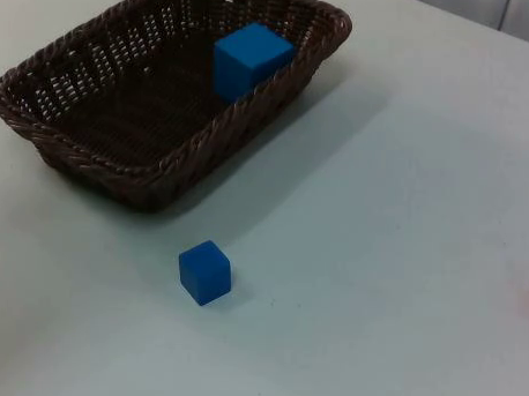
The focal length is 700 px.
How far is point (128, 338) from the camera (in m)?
0.487
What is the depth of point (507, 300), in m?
0.491
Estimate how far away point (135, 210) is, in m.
0.573
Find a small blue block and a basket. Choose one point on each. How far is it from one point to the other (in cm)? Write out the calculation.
Small blue block: at (250, 53), depth ≈ 59.8 cm
Basket: at (116, 104), depth ≈ 65.5 cm
Difference across the image ≈ 12.1 cm
Depth difference = 65.5 - 59.8 = 5.7 cm
Straight-line distance = sqrt(difference across the image^2 + depth difference^2) = sqrt(12.1^2 + 5.7^2) = 13.4 cm
